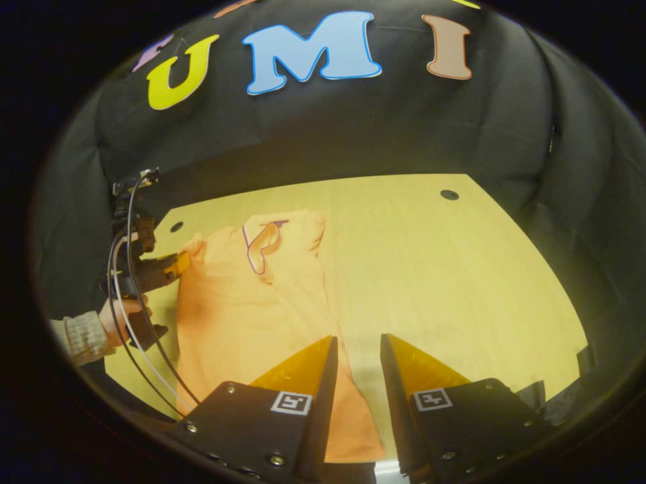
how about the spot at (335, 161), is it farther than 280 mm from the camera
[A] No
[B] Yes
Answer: [B] Yes
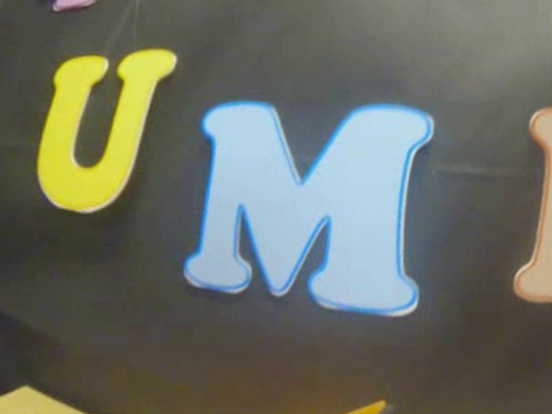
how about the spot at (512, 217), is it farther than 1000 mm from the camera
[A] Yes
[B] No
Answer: [B] No
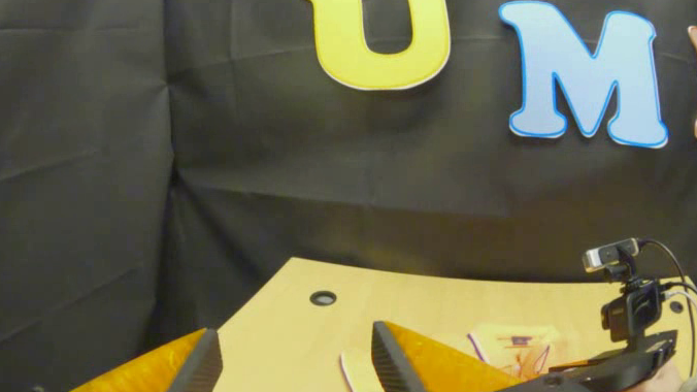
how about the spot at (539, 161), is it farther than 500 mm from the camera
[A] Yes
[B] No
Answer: [A] Yes
